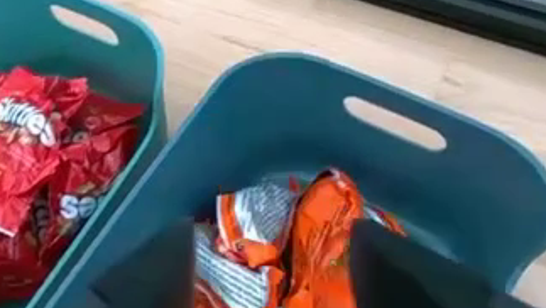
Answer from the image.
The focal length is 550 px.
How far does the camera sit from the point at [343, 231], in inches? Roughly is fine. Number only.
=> 10
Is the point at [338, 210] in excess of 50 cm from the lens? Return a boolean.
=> False
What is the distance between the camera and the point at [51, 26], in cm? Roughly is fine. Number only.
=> 30
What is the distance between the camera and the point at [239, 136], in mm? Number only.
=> 261
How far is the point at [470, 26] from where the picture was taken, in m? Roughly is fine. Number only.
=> 0.34
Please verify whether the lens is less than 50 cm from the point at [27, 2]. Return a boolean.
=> True
